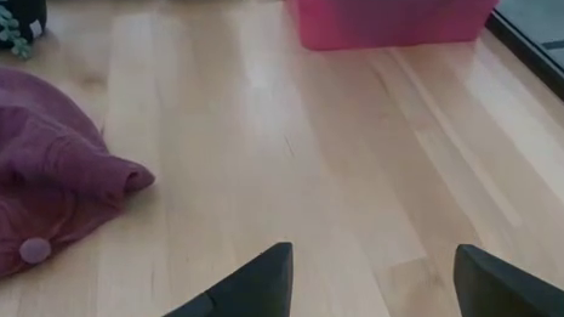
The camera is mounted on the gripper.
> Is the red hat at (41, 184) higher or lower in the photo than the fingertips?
Higher.
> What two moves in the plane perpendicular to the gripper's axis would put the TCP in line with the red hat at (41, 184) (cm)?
Left by 22.1 cm / down by 3.0 cm.
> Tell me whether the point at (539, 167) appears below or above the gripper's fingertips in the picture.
Above.
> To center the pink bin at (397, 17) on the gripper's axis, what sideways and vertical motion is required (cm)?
Right by 5.7 cm / up by 9.5 cm.
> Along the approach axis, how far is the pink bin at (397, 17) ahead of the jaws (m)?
0.408 m.
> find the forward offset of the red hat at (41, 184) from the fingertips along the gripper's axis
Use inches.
6.6 in.
